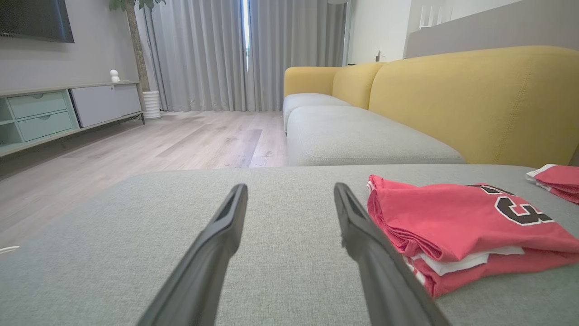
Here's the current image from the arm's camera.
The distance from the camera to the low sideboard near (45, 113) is 146.4 centimetres.
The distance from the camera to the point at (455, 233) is 22.4 centimetres.
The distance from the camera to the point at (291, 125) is 127.6 centimetres.
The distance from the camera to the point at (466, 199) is 26.6 centimetres.
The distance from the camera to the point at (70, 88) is 164.0 centimetres.
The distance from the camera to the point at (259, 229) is 27.8 centimetres.
